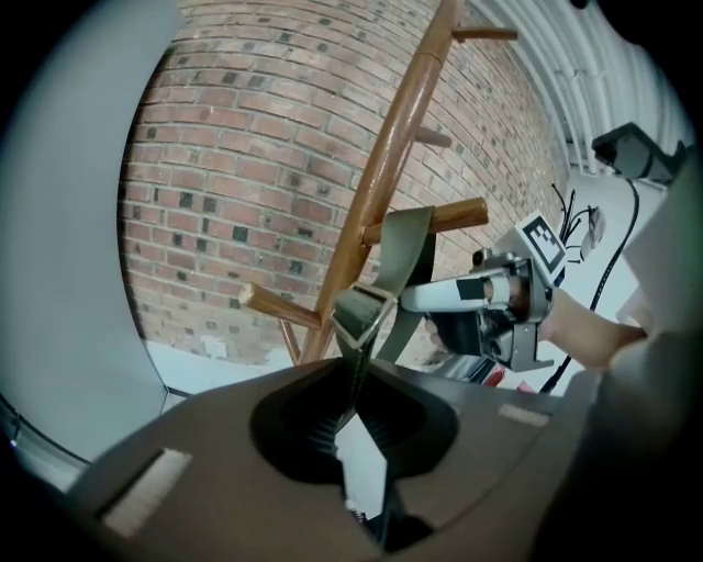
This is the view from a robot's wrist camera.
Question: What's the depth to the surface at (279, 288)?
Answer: roughly 50.6 cm

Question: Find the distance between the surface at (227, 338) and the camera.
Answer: roughly 53.5 cm

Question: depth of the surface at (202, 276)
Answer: roughly 41.3 cm

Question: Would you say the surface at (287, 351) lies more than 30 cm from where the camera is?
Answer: yes

